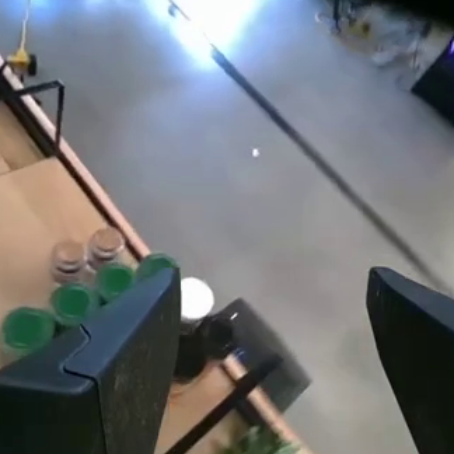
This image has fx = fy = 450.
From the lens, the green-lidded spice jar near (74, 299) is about 17 in away.
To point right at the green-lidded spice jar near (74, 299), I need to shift 6 in left and 7 in down.
